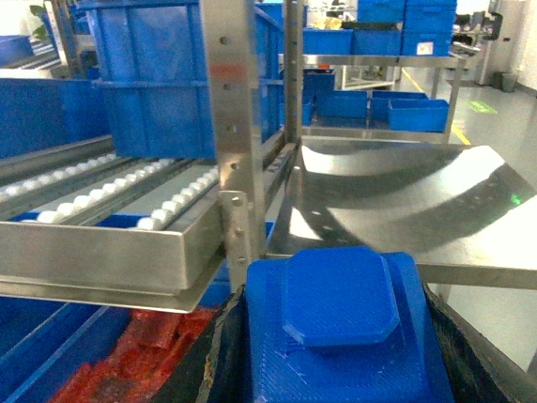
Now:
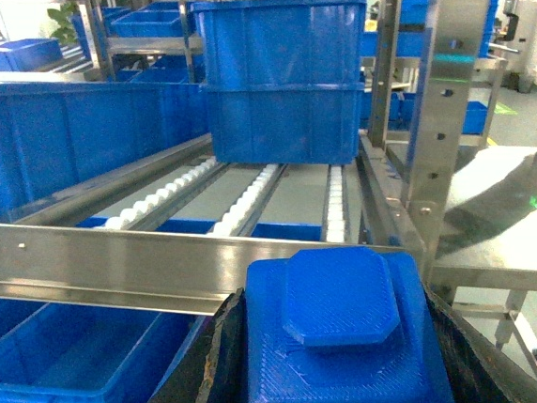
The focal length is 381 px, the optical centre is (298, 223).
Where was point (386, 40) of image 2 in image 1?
[295, 38]
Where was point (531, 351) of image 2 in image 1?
hidden
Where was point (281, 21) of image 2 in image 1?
[162, 19]
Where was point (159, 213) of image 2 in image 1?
[18, 203]
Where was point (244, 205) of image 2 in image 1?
[98, 196]
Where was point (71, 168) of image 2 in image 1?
out of view
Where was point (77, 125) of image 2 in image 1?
out of view
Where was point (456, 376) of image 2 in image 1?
on the gripper
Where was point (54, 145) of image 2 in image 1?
out of view
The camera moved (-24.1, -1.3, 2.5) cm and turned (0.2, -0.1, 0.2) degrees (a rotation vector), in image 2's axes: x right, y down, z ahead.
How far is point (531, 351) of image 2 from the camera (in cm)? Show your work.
Match in image 1: hidden, so can't triangulate
Depth by eye ≈ 119.0 cm
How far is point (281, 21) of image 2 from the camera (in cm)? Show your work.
Match in image 1: (162, 19)
Lens distortion: small
Corrected for the turn = (162, 19) rotated by (-0.2, 0.1, -0.2) degrees = (162, 21)
Disparity in x = 162 - 281 = -119 px
Pixels from centre = 162 - 298 = -136 px
Depth = (focal length · move right - pixels from centre · move ahead) / disparity = (381 · (-24.1) - (-136) · 2.5) / (-119) = (-9182.1 - (-340)) / (-119) = -8842.1 / (-119) = 74.3 cm
